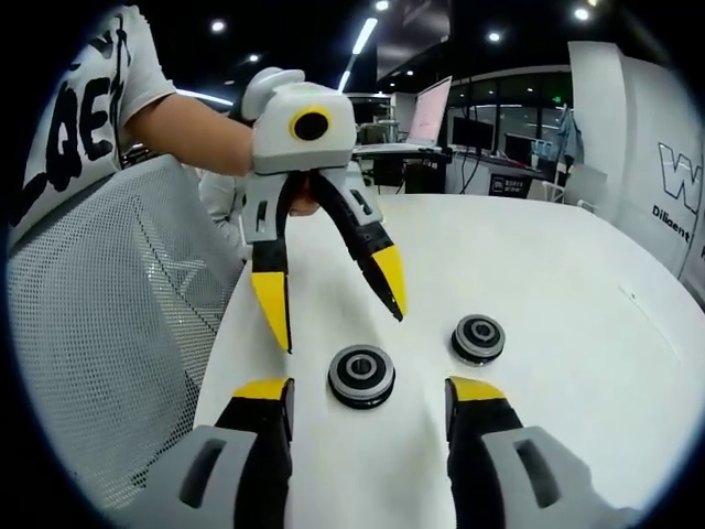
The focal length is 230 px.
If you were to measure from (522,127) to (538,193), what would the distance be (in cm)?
203.9

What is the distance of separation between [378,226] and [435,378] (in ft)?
0.382

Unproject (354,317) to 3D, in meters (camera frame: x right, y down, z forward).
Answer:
(-0.008, 0.042, 0.204)

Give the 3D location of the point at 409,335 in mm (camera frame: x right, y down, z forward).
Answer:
(38, 54, 184)

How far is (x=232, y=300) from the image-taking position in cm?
22.4

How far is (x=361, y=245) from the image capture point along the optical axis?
0.519ft

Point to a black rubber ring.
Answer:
(361, 402)

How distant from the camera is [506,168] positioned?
1.626 m

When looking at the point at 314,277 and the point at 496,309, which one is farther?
the point at 314,277

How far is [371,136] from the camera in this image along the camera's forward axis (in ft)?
11.602

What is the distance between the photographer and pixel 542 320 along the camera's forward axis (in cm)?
18.2

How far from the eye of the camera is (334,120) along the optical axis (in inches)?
5.22

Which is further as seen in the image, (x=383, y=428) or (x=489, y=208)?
(x=489, y=208)

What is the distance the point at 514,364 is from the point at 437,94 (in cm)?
75.7

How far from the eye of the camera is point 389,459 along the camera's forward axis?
10.0 centimetres

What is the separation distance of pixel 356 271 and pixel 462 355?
15.1 centimetres

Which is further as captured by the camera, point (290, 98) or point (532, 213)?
point (532, 213)

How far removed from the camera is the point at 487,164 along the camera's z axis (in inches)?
64.92
